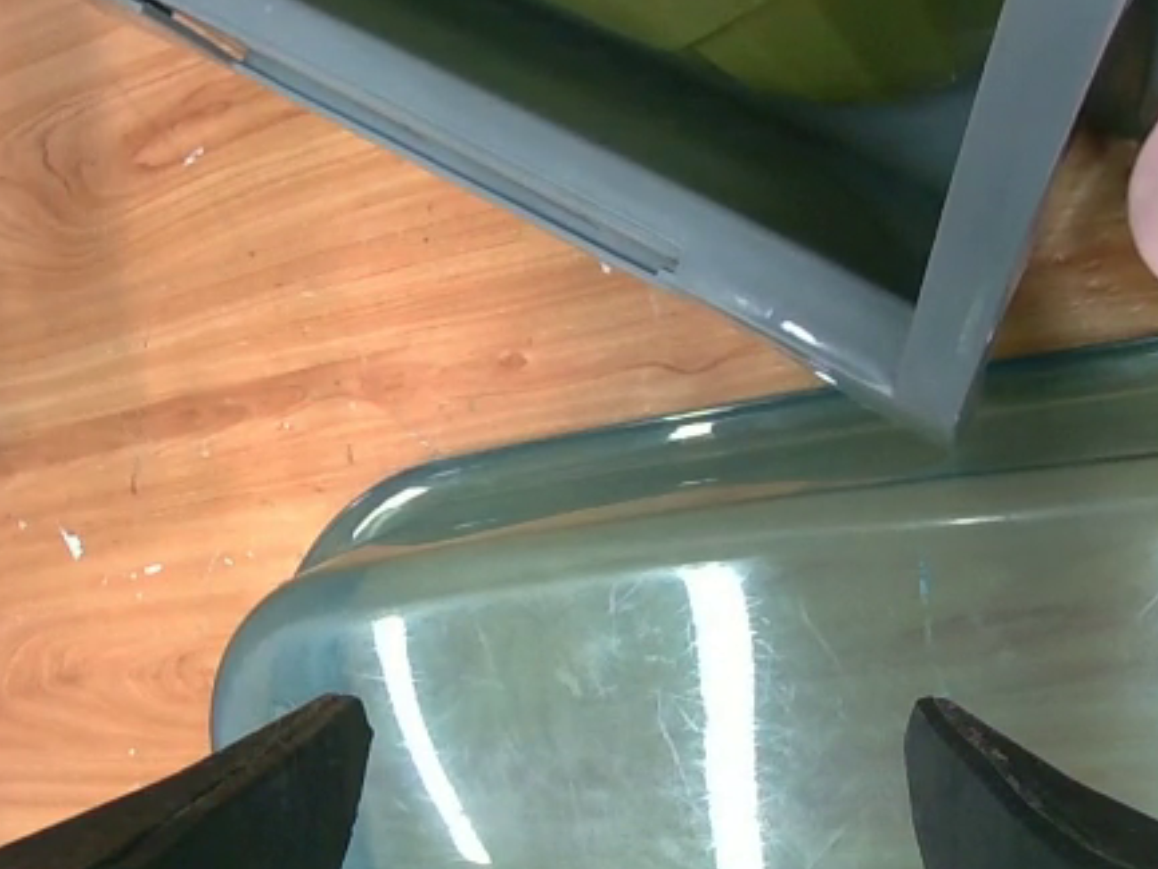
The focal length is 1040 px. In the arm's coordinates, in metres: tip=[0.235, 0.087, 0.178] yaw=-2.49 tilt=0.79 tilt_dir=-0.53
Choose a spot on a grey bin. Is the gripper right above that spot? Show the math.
Grey bin: pixel (865, 233)
Going straight down, the gripper lands at: (783, 622)
Gap right in the image: about 0.011 m
Gap up in the image: about 0.085 m
Image right, in the arm's axes = (cos(yaw), sin(yaw)) = (cos(-2.49), sin(-2.49)) = (-0.795, -0.606)
Image up, in the arm's axes = (-sin(yaw), cos(yaw)) = (0.606, -0.795)
Move = gap right * image right + gap up * image up = 0.011 * (-0.795, -0.606) + 0.085 * (0.606, -0.795) = (0.043, -0.074) m
New position = tip + move = (0.235, 0.087) + (0.043, -0.074) = (0.278, 0.013) m
Length of the move = sqrt(0.043^2 + (-0.074)^2) = 0.086 m
Lined up (within 0.02 m)? 0.086 >= 0.02, so no
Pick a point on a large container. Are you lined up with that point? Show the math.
Large container: pixel (811, 25)
Going straight down, the gripper lands at: (783, 622)
Gap right in the image: about 0.007 m
Gap up in the image: about 0.115 m
Image right, in the arm's axes = (cos(yaw), sin(yaw)) = (cos(-2.49), sin(-2.49)) = (-0.795, -0.606)
Image up, in the arm's axes = (-sin(yaw), cos(yaw)) = (0.606, -0.795)
Move = gap right * image right + gap up * image up = 0.007 * (-0.795, -0.606) + 0.115 * (0.606, -0.795) = (0.064, -0.096) m
New position = tip + move = (0.235, 0.087) + (0.064, -0.096) = (0.299, -0.009) m
Length of the move = sqrt(0.064^2 + (-0.096)^2) = 0.115 m
Lined up (within 0.02 m)? 0.115 >= 0.02, so no
